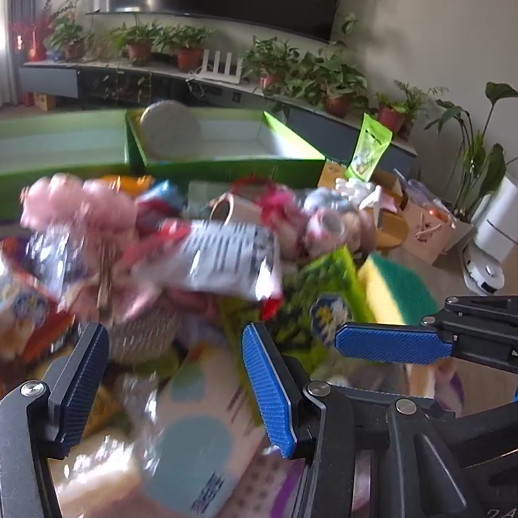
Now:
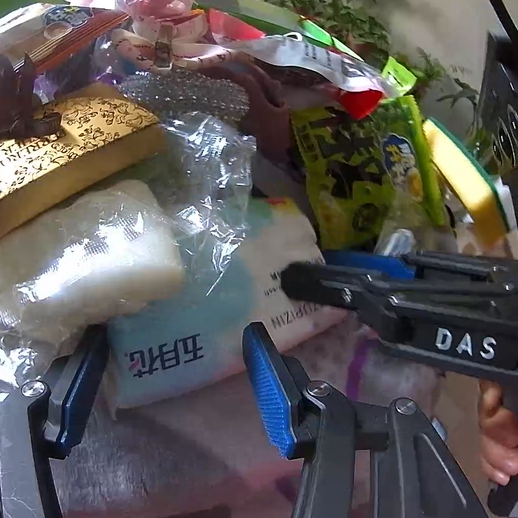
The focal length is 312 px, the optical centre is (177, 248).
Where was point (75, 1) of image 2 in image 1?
[32, 224]
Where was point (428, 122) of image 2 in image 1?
[370, 256]
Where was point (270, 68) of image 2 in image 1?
[187, 290]
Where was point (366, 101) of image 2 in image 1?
[275, 301]
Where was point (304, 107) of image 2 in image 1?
[230, 301]
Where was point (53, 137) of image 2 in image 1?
hidden
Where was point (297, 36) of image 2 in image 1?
[233, 201]
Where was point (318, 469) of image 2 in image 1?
on the gripper
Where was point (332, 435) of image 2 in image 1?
on the gripper
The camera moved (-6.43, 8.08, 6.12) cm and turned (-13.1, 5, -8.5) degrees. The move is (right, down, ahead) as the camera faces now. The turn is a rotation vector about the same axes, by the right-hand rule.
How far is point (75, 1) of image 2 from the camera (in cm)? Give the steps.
In image 1: (32, 224)
Lens distortion: too large to triangulate
Depth ≈ 15.8 cm
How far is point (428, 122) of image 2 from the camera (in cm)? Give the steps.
In image 1: (370, 256)
Lens distortion: too large to triangulate
Depth ≈ 18.0 cm
